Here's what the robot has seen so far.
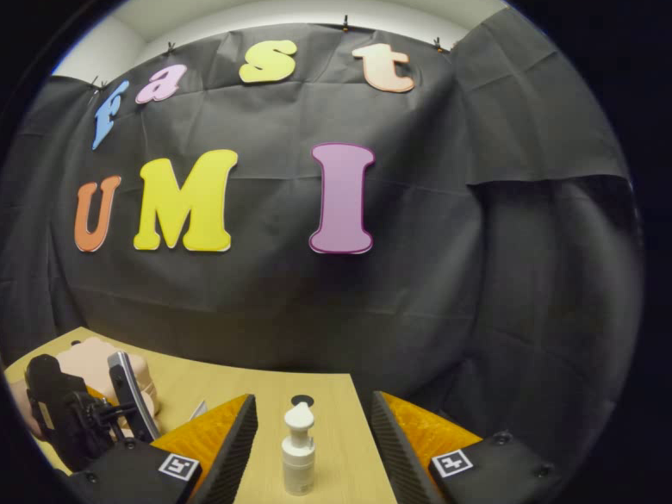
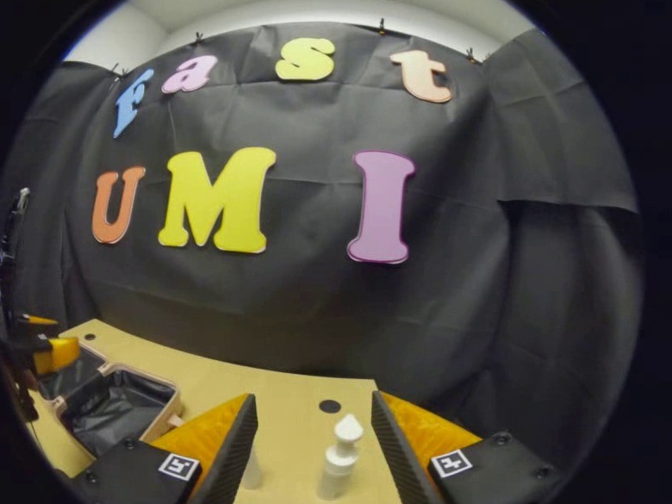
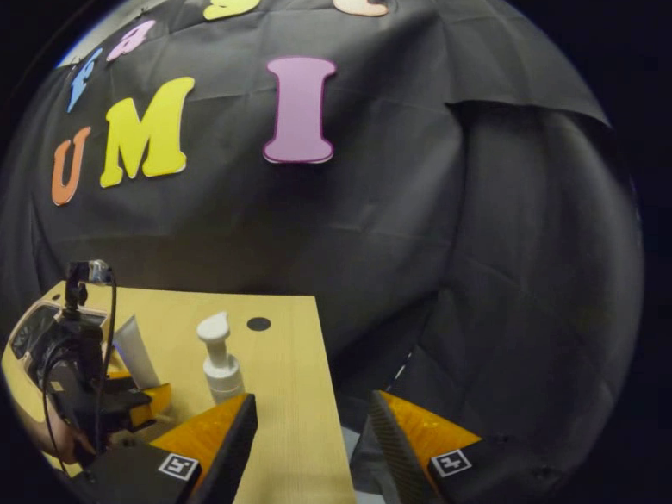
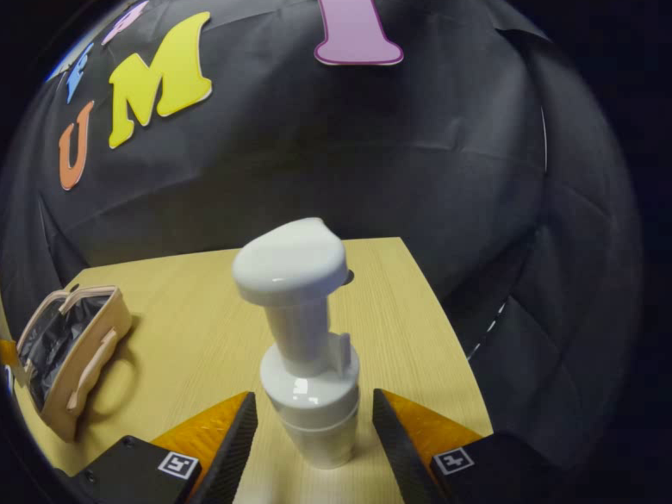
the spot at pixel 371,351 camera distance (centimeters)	33
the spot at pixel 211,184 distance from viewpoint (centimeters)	60
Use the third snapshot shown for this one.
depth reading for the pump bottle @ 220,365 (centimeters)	30
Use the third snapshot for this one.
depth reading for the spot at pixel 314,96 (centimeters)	64
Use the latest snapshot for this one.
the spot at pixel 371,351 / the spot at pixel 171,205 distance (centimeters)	61
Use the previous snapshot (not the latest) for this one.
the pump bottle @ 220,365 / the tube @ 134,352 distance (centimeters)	12
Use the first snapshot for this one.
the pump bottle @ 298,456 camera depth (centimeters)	26
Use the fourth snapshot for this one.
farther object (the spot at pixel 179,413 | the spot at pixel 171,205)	spot at pixel 171,205
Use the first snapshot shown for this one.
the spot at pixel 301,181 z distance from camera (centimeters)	75
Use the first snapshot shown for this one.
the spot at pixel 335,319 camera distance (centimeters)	78
